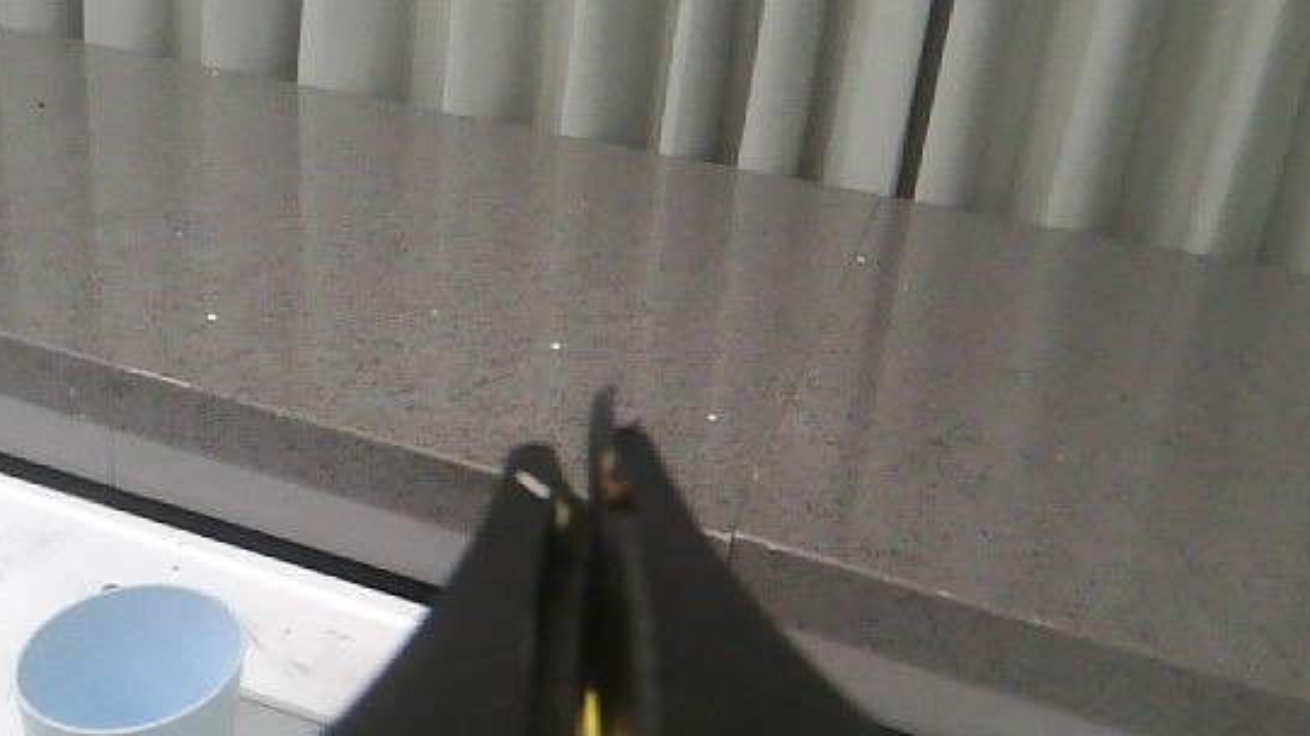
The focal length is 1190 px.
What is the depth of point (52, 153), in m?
1.014
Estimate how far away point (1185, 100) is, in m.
1.053
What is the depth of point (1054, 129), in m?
1.083
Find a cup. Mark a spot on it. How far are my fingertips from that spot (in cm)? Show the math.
Where the fingertips would meet: at (592, 531), depth ~ 11.7 cm
Cup: at (129, 674), depth ~ 43.9 cm
Ahead = object depth - fingertip depth = 43.9 - 11.7 = 32.2 cm
Right of the fingertips ~ -16.1 cm
Down from the fingertips ~ 14.0 cm
Total distance = sqrt(ahead**2 + right**2 + down**2) = sqrt(32.2**2 + (-16.1)**2 + 14.0**2) = 38.6 cm
